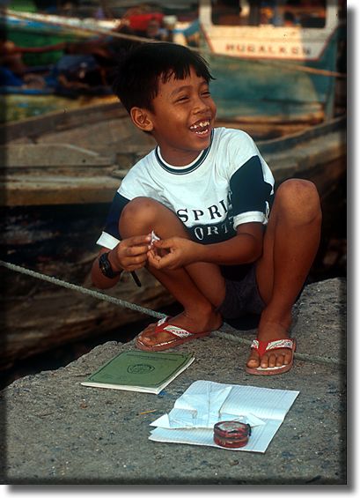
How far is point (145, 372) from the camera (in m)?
2.182
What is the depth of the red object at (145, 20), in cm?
533.8
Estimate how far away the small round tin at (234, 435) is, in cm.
174.4
